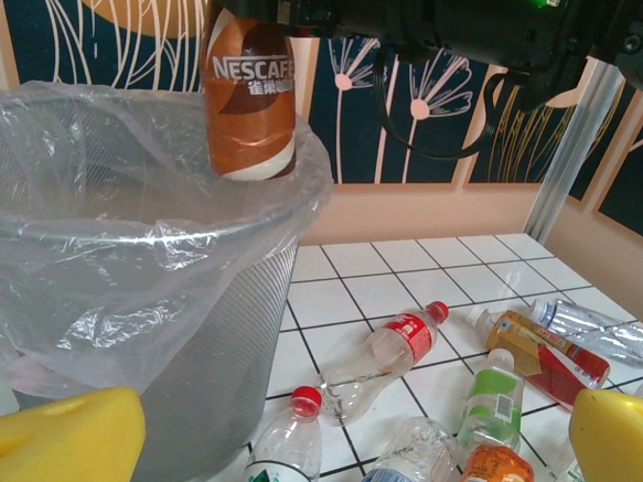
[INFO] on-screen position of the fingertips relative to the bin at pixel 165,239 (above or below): below
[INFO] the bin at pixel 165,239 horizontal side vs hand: left
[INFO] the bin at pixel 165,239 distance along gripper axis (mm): 124
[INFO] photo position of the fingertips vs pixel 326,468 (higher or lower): higher
